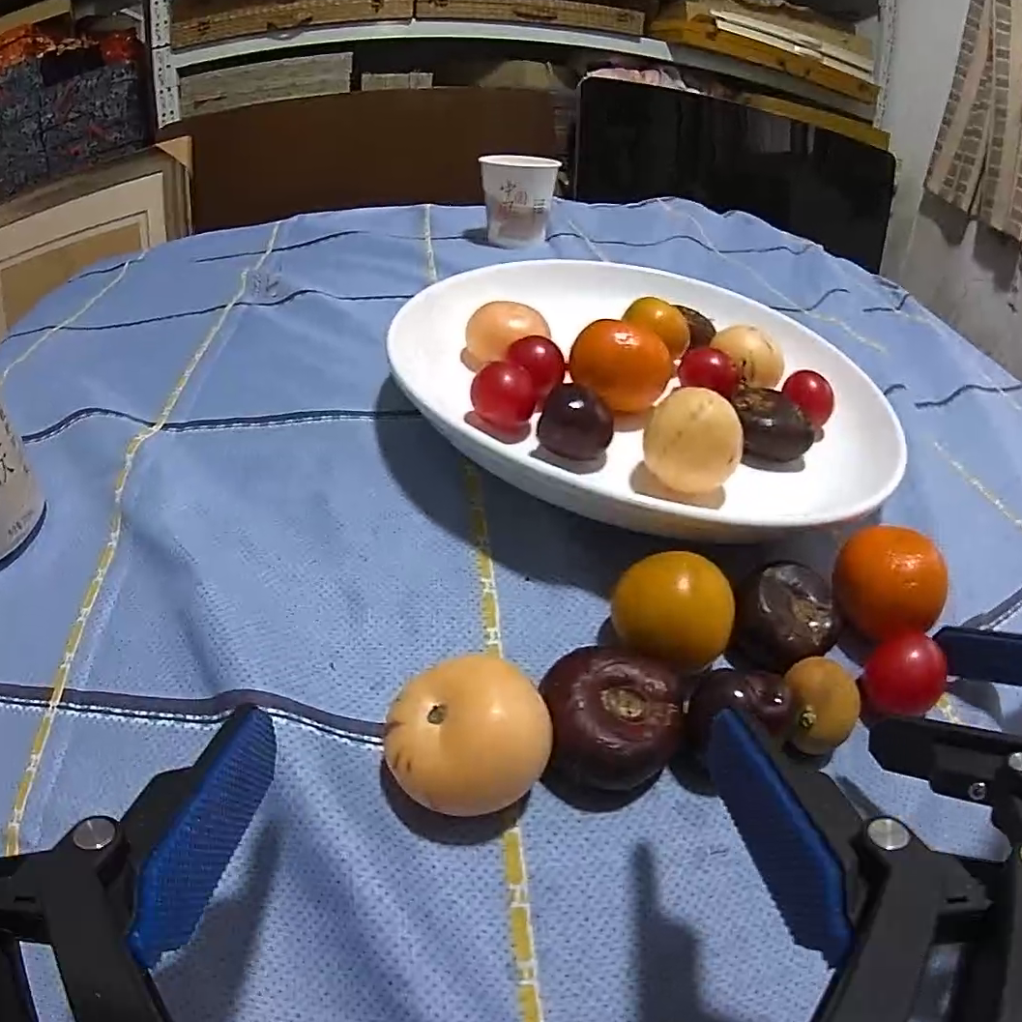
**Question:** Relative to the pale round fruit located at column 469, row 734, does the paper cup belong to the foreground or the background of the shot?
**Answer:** the background

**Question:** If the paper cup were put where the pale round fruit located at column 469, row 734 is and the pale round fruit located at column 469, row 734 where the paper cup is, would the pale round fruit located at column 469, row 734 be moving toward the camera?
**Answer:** no

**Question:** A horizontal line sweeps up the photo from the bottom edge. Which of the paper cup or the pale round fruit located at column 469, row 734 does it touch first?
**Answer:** the pale round fruit

